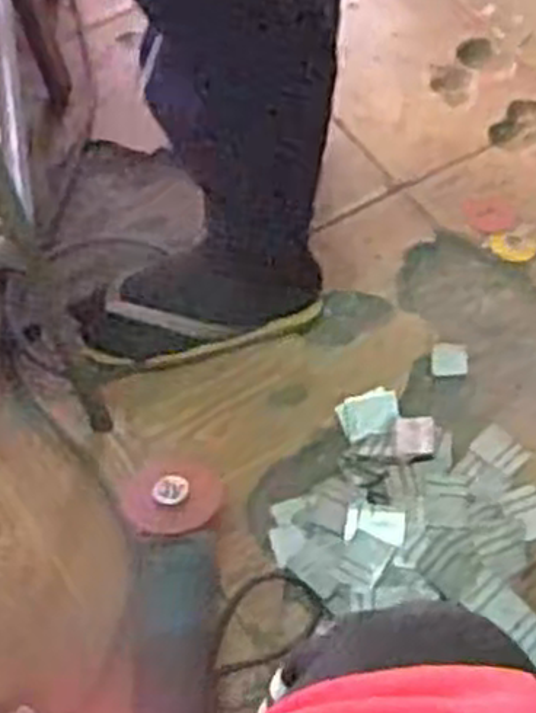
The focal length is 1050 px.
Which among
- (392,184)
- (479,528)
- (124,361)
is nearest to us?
(479,528)

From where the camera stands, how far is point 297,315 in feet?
3.427

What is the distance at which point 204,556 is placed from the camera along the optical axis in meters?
0.887

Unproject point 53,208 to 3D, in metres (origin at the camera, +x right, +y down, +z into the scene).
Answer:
(-0.221, -0.150, 1.151)

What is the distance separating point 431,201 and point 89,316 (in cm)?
37.5

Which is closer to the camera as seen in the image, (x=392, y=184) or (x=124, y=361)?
(x=124, y=361)

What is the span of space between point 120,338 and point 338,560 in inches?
12.12

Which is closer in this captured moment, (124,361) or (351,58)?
(124,361)

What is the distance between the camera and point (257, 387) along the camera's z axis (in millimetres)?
1007

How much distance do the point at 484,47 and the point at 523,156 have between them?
0.169 meters

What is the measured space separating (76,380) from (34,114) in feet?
1.169

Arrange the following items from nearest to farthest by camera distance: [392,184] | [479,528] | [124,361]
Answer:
1. [479,528]
2. [124,361]
3. [392,184]

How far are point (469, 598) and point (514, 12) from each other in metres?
0.736

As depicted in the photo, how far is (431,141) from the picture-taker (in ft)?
3.850

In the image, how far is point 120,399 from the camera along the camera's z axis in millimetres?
999

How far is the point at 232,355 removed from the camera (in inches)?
40.35

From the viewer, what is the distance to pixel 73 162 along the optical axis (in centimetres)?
119.5

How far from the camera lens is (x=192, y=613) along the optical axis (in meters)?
0.871

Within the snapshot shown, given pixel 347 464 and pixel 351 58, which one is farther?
pixel 351 58

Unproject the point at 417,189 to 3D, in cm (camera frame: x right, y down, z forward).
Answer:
(15.9, -17.4, 113.8)

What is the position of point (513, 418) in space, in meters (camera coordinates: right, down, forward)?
(0.233, 0.058, 0.985)

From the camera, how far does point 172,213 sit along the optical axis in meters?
1.153

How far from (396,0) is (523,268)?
0.400 m
